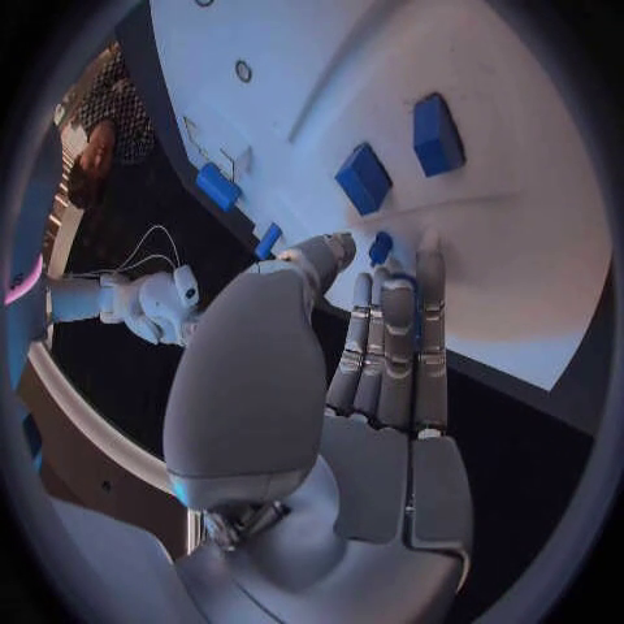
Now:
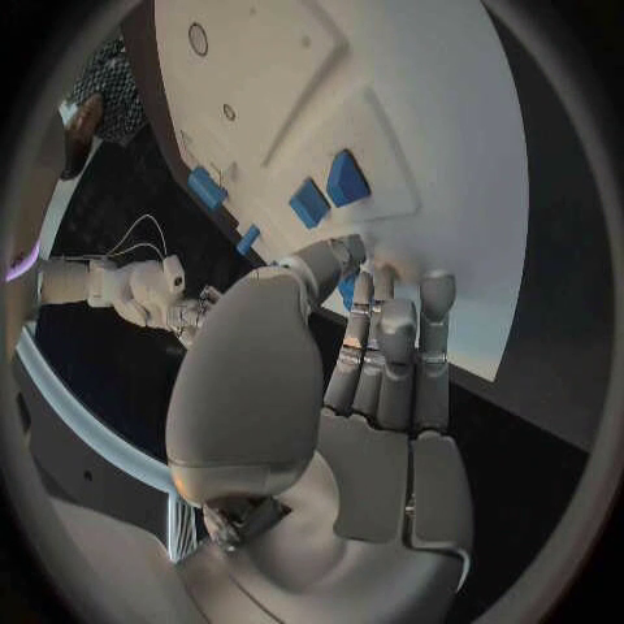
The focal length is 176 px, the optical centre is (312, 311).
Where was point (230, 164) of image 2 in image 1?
[245, 149]
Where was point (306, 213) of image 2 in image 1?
[365, 192]
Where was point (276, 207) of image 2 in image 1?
[305, 197]
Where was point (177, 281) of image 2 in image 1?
[189, 293]
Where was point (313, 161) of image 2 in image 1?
[373, 119]
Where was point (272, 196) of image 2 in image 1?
[300, 183]
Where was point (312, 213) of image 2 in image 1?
[373, 193]
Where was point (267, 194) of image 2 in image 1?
[293, 181]
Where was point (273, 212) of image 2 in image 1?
[301, 204]
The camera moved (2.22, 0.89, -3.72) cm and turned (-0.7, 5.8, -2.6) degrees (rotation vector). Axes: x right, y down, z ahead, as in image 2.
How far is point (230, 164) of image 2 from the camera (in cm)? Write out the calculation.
Match in image 1: (245, 149)
Lens distortion: too large to triangulate
Depth ≈ 14.7 cm
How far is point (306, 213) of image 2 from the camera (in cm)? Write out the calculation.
Match in image 1: (365, 192)
Lens distortion: too large to triangulate
Depth ≈ 10.7 cm
